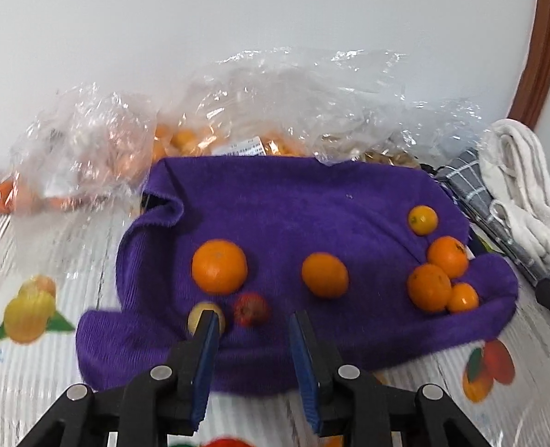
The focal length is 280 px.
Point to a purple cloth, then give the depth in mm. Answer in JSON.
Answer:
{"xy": [295, 213], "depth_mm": 277}

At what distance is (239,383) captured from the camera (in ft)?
0.457

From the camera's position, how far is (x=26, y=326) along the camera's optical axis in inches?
5.74

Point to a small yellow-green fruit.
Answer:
(197, 312)

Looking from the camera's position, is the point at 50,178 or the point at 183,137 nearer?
the point at 50,178

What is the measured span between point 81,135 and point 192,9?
194mm

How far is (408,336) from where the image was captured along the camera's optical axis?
15.8 centimetres

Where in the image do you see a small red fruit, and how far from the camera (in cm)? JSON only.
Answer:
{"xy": [252, 308], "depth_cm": 17.4}

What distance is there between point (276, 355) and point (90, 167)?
0.237 m

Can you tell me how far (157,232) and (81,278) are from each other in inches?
3.11

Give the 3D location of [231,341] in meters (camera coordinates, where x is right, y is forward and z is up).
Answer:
(-0.028, 0.172, -0.076)

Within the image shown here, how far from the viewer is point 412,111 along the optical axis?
31.8cm

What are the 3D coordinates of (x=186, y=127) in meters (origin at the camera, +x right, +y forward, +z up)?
(-0.093, 0.285, 0.105)

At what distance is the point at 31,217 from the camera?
0.228 metres

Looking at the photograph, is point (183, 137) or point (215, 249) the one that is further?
point (183, 137)

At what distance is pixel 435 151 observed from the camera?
40.2cm

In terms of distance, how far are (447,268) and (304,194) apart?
163 mm

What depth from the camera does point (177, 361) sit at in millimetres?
76

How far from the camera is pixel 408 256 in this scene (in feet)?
0.840

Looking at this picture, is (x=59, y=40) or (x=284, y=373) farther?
(x=59, y=40)
